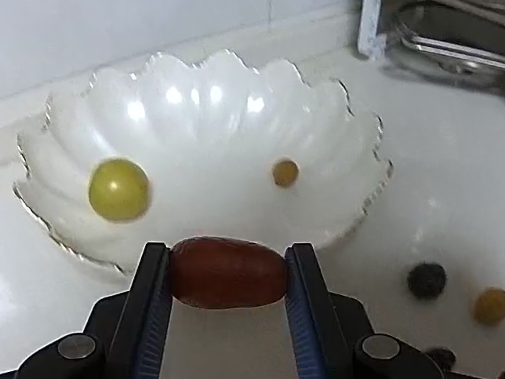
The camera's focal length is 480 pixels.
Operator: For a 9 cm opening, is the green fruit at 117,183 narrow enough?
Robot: Yes
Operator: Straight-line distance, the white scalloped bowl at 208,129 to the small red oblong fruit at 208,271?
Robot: 35.7 cm
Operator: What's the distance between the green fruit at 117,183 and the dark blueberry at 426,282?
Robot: 23.4 cm
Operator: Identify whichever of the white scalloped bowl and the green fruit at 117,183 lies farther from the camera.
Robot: The white scalloped bowl
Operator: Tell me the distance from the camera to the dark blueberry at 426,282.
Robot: 30.3 cm
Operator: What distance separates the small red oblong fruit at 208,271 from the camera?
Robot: 11.1 cm
